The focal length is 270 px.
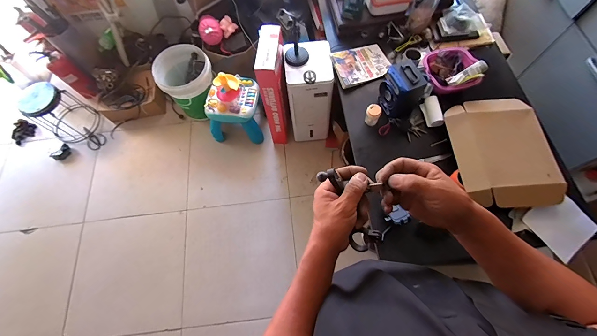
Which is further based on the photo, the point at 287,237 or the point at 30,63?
the point at 30,63

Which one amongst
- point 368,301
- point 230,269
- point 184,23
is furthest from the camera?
point 184,23

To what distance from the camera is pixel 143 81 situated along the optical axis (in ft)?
5.67

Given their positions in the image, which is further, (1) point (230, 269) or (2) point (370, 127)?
(1) point (230, 269)

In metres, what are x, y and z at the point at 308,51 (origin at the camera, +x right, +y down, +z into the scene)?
(0.045, -0.539, 1.250)

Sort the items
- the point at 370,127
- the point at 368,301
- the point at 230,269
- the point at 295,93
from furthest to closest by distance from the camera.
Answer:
1. the point at 230,269
2. the point at 295,93
3. the point at 370,127
4. the point at 368,301

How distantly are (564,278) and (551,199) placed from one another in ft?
2.37

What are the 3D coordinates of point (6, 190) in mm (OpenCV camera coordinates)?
(-1756, 134, 1619)

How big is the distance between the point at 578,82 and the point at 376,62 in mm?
915

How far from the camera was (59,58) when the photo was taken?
1646 millimetres

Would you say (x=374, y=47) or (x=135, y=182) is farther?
(x=135, y=182)

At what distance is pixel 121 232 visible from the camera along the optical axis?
1.47 meters

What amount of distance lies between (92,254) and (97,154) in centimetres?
63.7

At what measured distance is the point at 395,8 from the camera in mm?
1260

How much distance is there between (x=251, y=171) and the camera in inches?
64.44

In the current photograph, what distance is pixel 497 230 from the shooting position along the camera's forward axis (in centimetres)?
39.3

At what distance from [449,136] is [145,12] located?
1821 mm

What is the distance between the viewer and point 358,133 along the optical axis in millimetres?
1143

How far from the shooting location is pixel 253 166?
5.409ft

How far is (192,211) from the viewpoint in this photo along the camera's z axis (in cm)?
152.5

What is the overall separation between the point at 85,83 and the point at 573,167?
281.9cm

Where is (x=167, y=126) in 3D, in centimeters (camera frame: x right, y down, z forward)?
(-85.6, -26.9, 176.4)

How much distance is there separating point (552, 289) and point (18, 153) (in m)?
2.56
